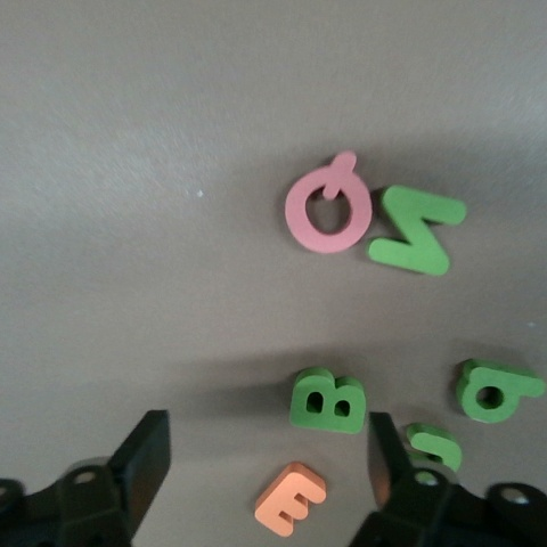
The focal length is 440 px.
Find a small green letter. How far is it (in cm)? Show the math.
Location: (328, 403)
Edge pixels: (293, 395), (365, 404)
Apparent size = sqrt((365 - 293)^2 + (404 - 395)^2) = 73 px
Physical size: about 3.1 cm
Distance = focal length * physical size / apparent size = 440 * 3.1 / 73 = 18.7 cm
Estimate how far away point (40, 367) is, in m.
0.192
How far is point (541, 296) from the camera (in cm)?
18.1
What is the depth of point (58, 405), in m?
0.196
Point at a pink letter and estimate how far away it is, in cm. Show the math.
Location: (335, 179)
Edge pixels: (290, 227), (366, 189)
Apparent size = sqrt((366 - 290)^2 + (227 - 189)^2) = 85 px
Physical size: about 3.2 cm
Distance = focal length * physical size / apparent size = 440 * 3.2 / 85 = 16.6 cm
